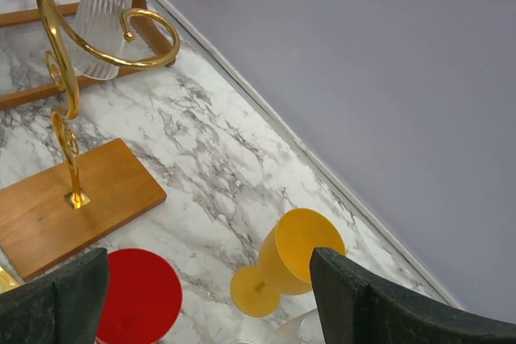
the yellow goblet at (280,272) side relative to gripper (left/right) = right
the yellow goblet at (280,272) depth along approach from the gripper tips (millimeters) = 102
